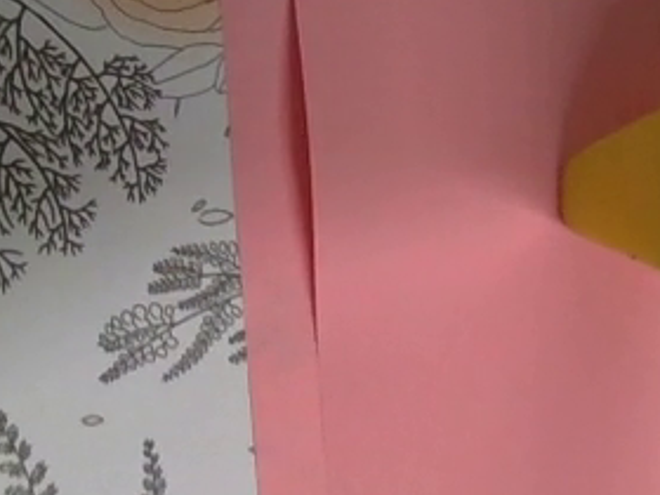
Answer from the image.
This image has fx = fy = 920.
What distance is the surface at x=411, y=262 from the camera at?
Roughly 17.7cm.
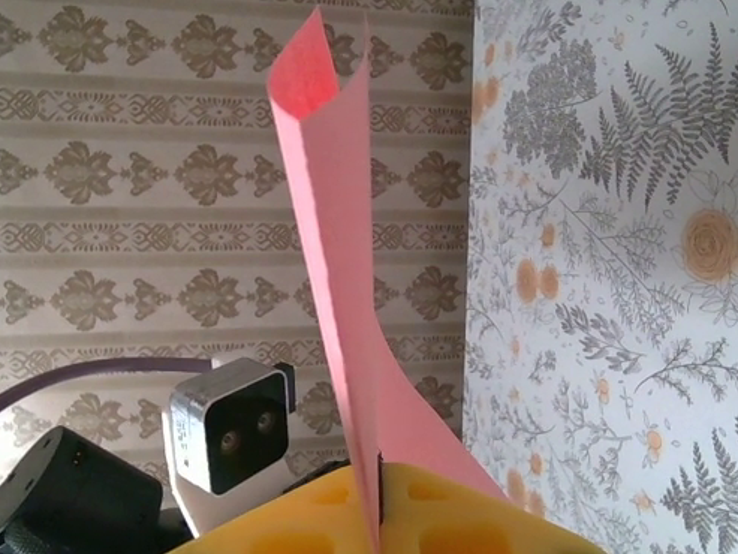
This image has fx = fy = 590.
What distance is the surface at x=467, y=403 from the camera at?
Roughly 68.0cm.
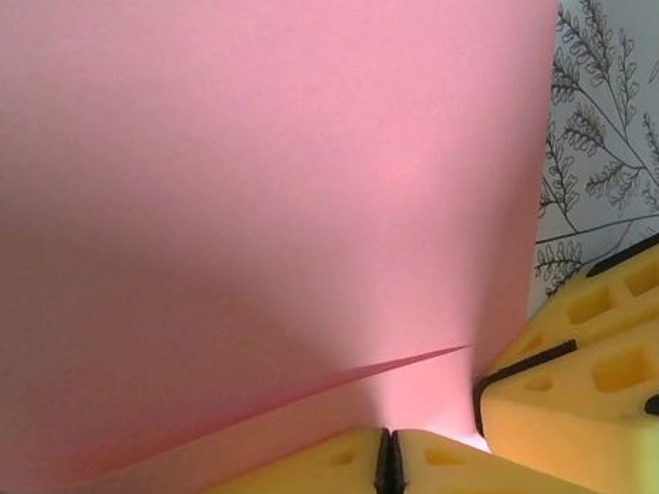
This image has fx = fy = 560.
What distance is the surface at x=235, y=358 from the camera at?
Roughly 7.5cm.
